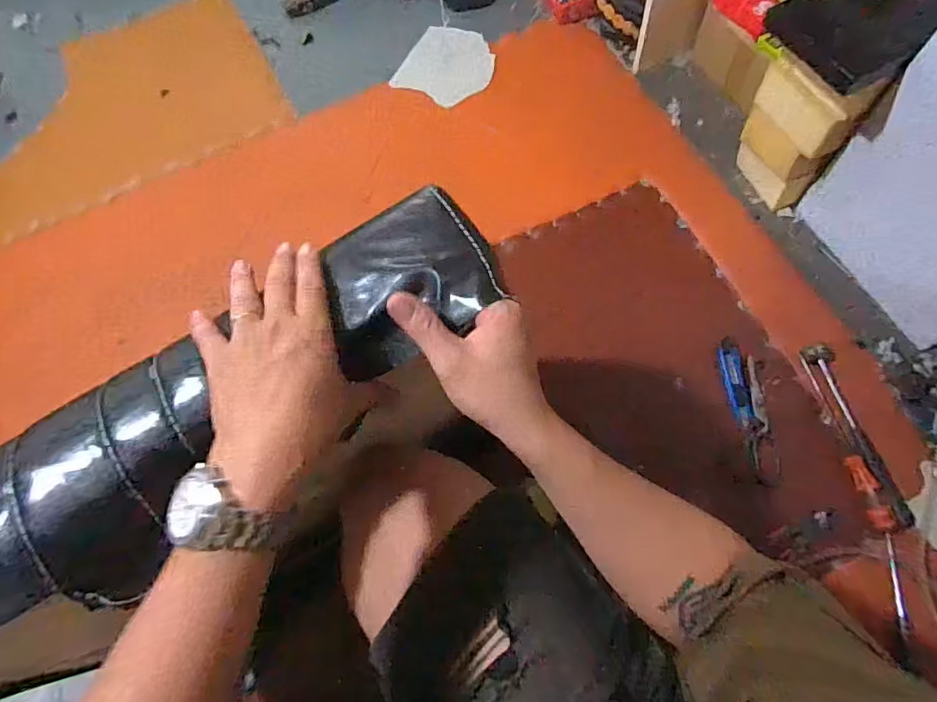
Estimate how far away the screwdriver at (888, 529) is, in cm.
75.5
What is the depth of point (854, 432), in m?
0.792
